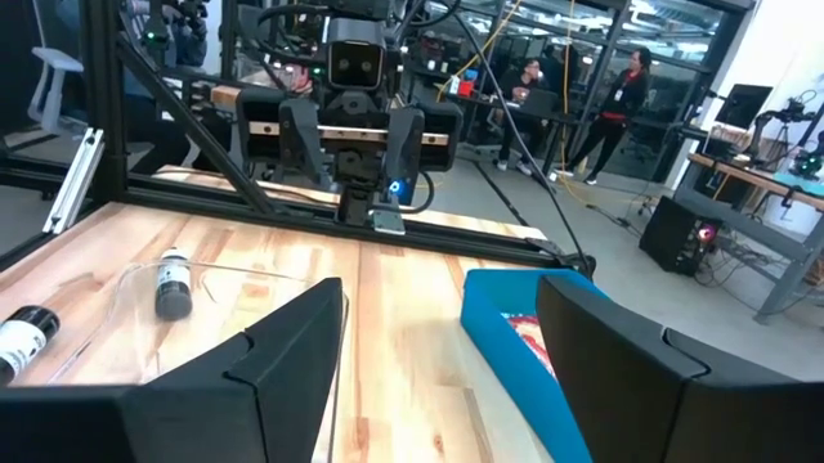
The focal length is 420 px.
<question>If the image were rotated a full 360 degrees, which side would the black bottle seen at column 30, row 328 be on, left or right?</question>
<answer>left</answer>
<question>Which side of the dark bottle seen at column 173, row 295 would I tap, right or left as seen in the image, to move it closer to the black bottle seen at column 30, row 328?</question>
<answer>right</answer>
